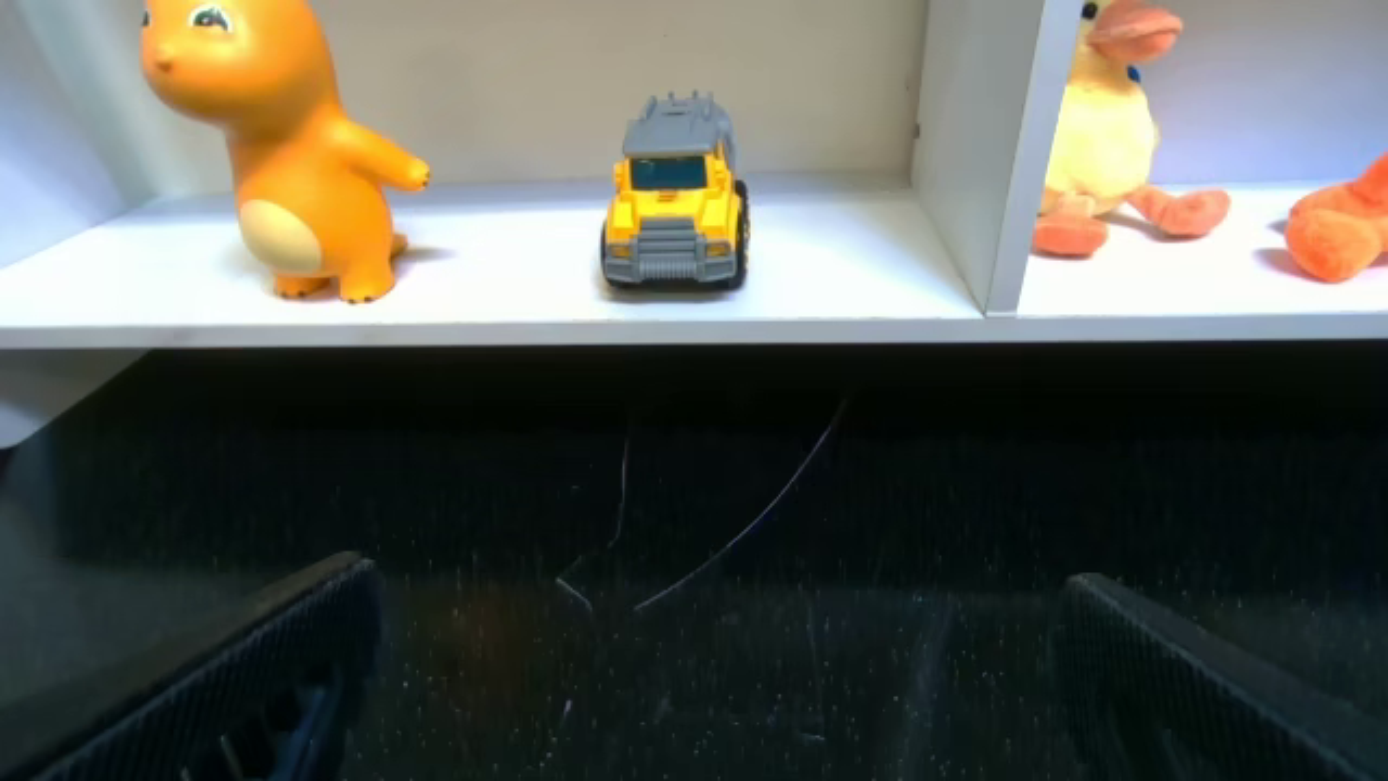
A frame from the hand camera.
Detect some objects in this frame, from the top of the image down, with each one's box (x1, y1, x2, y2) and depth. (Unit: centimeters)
- orange dinosaur figurine: [141, 0, 429, 304]; 29.7 cm
- yellow plush duck: [1032, 0, 1230, 258]; 31.7 cm
- yellow toy truck: [601, 93, 750, 289]; 28.8 cm
- orange dinosaur figurine: [1286, 156, 1388, 282]; 27.8 cm

